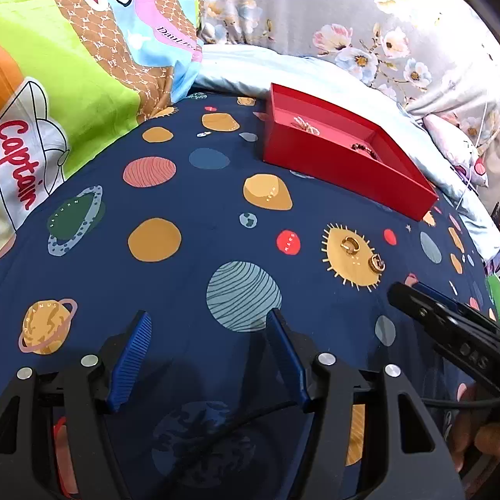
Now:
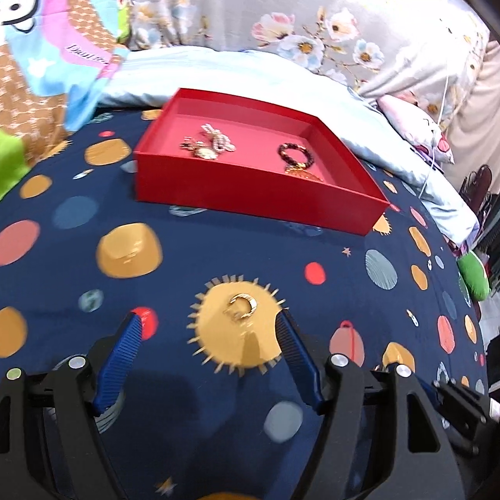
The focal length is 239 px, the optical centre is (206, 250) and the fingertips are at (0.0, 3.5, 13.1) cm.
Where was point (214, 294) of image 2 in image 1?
[333, 233]
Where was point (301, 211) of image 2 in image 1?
[378, 192]
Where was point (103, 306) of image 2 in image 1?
[258, 226]
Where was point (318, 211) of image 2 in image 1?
[389, 195]
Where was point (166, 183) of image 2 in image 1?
[287, 150]
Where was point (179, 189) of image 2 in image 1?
[296, 157]
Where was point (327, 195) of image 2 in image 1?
[398, 182]
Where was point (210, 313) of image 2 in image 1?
[332, 244]
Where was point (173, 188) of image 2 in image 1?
[292, 155]
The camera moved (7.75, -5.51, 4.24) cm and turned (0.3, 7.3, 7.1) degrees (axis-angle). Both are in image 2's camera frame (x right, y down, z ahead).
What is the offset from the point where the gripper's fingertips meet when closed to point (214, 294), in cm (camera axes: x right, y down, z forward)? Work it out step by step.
Match in image 1: (333, 233)
Lens distortion: too large to triangulate
Estimated depth ≈ 15.7 cm
Right of the camera = (x - centre x) * depth / focal length = (214 - 206) * 15.7 / 239 = 0.5 cm
Down from the camera = (y - centre y) * depth / focal length = (294 - 250) * 15.7 / 239 = 2.9 cm
From the fingertips = (right, down, depth) - fingertips = (0.5, 2.9, 15.7) - (0.0, 3.5, 13.1) = (0.5, -0.6, 2.6) cm
Between the fingers? no
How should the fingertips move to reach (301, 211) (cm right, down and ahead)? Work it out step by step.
Match in image 1: (378, 192)
Lens distortion: too large to triangulate
Estimated depth ≈ 19.9 cm
Right of the camera ≈ 8.4 cm
Down from the camera ≈ -3.5 cm
From the fingertips = (right, down, depth) - fingertips = (8.4, -3.5, 19.9) - (0.0, 3.5, 13.1) = (8.4, -7.0, 6.8) cm
Between the fingers? no
